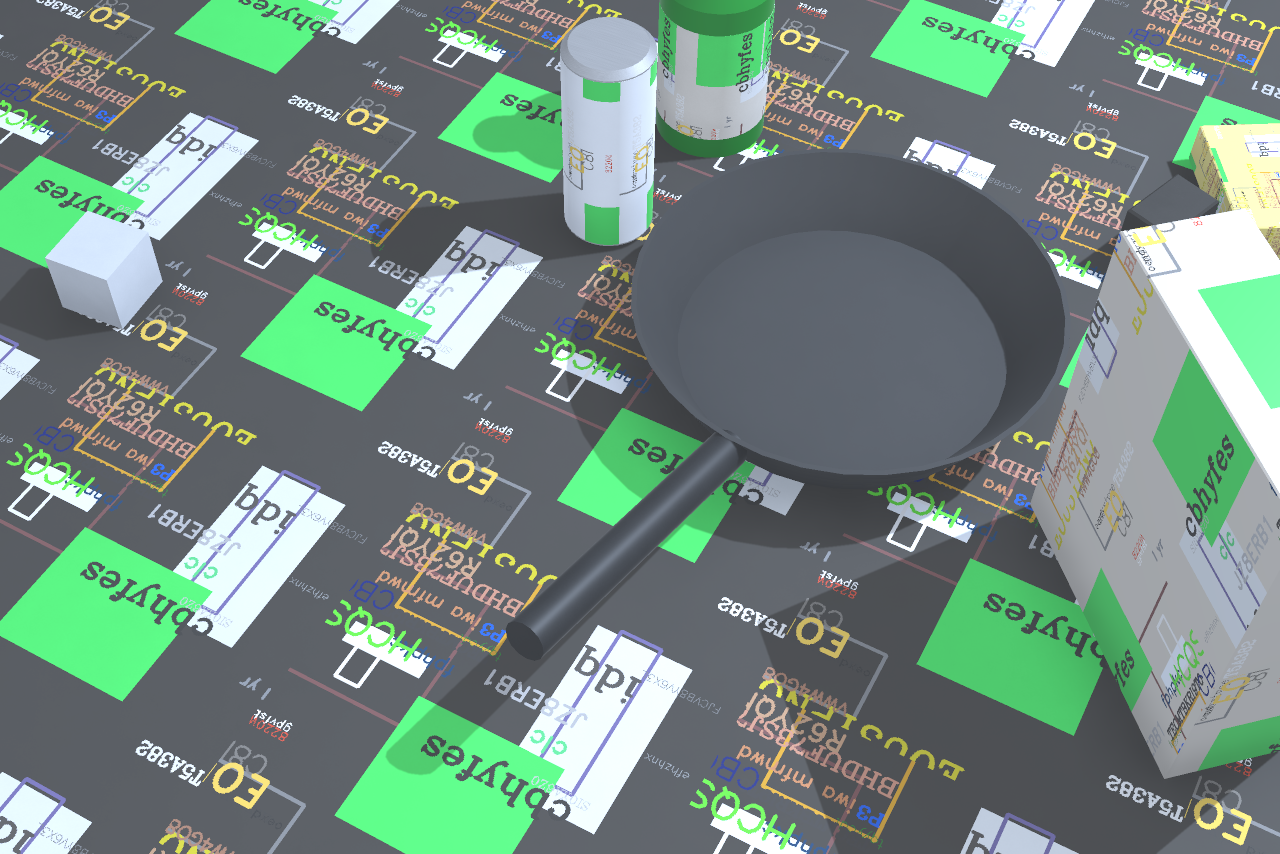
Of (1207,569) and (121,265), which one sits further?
(121,265)

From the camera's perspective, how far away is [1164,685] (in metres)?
0.803

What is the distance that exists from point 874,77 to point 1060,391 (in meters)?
0.276

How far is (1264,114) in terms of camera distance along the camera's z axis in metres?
1.116

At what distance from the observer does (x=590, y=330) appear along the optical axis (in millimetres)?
993

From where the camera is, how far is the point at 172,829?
2.626 ft

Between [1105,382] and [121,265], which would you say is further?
[121,265]

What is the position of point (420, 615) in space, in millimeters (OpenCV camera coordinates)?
(-110, 95, 874)

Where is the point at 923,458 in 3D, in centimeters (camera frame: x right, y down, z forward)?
(15.3, 1.7, 93.5)

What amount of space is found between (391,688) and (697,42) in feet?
1.375

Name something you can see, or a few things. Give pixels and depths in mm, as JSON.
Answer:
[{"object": "pan", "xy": [826, 340], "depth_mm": 986}]

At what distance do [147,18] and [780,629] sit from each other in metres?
0.617

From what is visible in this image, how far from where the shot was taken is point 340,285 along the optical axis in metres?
1.012

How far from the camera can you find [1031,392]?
36.54 inches

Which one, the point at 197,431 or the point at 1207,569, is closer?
the point at 1207,569

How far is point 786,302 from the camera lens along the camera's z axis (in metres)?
1.003

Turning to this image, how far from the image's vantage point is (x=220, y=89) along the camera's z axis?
3.658 feet

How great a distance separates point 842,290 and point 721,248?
0.075m
